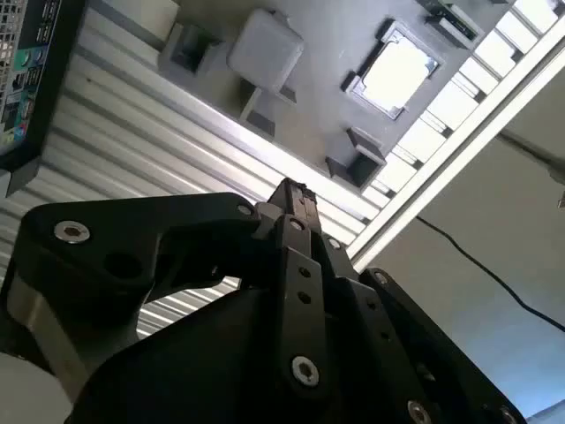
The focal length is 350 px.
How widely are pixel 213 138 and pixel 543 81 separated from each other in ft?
0.983

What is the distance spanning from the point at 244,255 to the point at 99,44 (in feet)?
0.892

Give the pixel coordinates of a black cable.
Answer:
(493, 276)

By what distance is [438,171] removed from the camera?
1.160ft

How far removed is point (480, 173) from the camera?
3.925 ft

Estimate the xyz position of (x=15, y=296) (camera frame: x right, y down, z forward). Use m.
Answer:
(-0.056, 0.018, 0.073)

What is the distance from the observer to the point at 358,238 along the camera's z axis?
1.287 feet

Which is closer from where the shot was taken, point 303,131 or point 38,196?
point 303,131

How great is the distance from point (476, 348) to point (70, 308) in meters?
2.151

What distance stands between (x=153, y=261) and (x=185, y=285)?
0.092ft

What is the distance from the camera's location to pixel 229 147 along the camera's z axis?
13.12 inches

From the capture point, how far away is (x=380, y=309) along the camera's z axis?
91 millimetres

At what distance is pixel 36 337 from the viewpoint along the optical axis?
72 mm

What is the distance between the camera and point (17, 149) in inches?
11.70

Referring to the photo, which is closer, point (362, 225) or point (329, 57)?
point (329, 57)

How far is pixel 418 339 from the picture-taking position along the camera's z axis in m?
0.096

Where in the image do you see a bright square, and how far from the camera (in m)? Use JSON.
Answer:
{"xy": [397, 74], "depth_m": 0.281}

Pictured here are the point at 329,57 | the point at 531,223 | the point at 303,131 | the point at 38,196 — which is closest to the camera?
the point at 329,57

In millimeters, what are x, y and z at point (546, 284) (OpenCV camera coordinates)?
(1139, 315, 1484)
